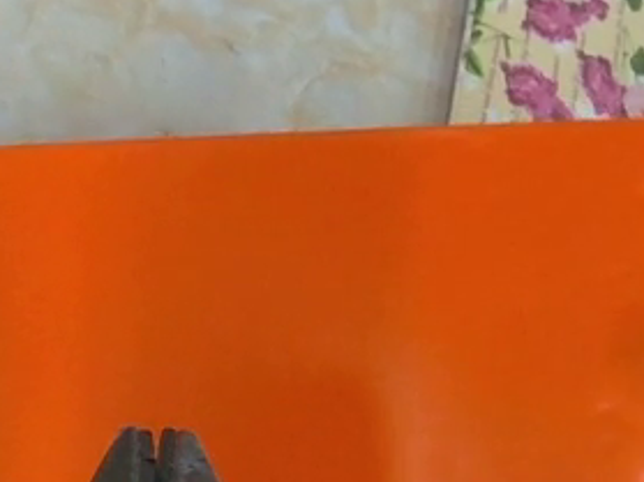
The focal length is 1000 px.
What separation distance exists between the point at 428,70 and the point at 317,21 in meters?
0.065

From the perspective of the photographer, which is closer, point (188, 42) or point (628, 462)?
point (628, 462)

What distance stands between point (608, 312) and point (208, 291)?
0.105 meters

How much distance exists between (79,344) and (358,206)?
8.5 cm

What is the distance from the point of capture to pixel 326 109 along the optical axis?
0.484m

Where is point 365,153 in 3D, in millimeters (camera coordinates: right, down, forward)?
(11, -24, 285)

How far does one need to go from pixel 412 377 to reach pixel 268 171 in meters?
0.069

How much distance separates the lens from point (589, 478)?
0.264m

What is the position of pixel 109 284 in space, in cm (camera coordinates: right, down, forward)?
(-5.9, 1.2, 27.1)

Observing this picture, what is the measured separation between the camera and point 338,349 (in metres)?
0.270

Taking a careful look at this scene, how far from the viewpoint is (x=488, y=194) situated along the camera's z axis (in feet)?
0.929

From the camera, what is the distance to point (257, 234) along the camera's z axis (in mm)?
277

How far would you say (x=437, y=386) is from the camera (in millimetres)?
268

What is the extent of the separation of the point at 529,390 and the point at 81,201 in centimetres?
13.1

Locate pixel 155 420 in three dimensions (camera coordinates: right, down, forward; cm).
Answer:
(-4.5, 4.8, 26.2)

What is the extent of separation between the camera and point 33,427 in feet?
0.848

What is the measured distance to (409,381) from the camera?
10.55 inches

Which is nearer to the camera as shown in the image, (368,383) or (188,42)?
(368,383)

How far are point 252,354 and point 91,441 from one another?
50mm

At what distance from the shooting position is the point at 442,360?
0.270 metres

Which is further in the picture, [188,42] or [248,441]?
[188,42]
